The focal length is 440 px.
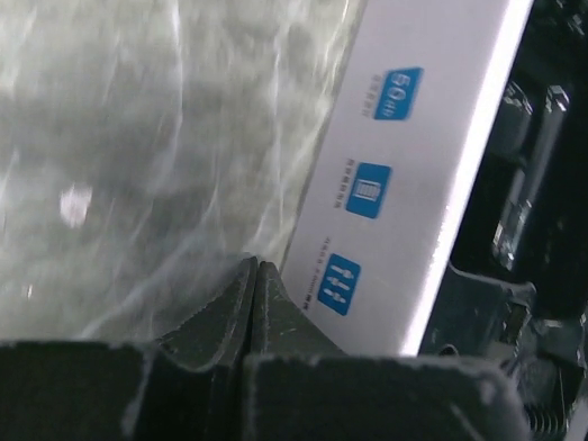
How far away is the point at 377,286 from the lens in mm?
117

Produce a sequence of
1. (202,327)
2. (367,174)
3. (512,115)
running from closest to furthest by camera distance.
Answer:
1. (202,327)
2. (367,174)
3. (512,115)

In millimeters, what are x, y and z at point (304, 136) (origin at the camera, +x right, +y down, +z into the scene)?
(3, -29, 153)

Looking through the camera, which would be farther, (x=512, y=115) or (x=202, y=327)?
(x=512, y=115)

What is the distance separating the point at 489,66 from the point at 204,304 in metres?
0.109

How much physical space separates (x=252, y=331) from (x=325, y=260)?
54 millimetres

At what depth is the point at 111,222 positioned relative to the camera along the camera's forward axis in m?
0.126

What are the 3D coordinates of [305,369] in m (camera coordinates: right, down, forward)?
(0.001, 0.011, 0.033)

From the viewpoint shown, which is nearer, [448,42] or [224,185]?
[448,42]

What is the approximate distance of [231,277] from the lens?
15.0 centimetres

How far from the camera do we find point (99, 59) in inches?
4.55

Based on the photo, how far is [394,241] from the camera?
117mm

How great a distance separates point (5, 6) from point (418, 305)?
4.86 inches

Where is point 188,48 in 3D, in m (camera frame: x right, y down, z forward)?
(-0.031, -0.050, 0.127)

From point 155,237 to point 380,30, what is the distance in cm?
9.9

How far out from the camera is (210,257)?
5.69 inches

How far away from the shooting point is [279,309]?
0.324 ft

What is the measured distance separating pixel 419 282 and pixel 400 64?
0.221 feet

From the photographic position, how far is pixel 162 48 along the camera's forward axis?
4.86 inches

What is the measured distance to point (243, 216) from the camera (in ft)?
0.484

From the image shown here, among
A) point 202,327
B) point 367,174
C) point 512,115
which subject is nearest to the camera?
point 202,327

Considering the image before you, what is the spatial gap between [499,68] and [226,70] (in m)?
0.076

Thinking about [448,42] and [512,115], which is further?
[512,115]
